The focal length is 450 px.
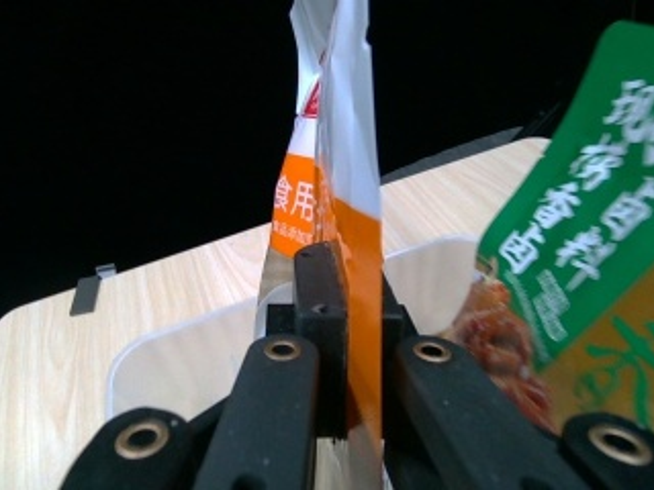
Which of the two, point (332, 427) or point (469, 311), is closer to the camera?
point (332, 427)

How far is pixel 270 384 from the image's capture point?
0.062 m

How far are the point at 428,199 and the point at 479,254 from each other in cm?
18.7

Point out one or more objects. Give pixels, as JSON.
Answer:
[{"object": "packet", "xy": [334, 192]}]

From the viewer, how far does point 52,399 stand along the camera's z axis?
32.4 centimetres

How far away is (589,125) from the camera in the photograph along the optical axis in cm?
22.6

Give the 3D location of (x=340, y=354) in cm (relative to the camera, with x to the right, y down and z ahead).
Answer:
(0.2, 1.9, 7.8)

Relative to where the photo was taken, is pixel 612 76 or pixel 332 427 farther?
pixel 612 76

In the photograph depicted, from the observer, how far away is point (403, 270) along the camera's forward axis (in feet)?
0.949

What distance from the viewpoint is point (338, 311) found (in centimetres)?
7.9

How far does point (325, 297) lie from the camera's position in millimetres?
84

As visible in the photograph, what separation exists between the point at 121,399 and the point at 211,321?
63 mm

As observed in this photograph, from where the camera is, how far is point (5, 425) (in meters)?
0.310

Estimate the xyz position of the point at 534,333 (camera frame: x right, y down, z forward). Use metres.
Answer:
(0.095, 0.041, 0.214)

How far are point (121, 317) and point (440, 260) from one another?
10.75 inches

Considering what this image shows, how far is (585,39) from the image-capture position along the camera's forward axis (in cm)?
115.0

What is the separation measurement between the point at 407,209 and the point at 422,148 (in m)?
0.789

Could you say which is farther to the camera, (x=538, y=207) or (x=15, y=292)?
(x=15, y=292)
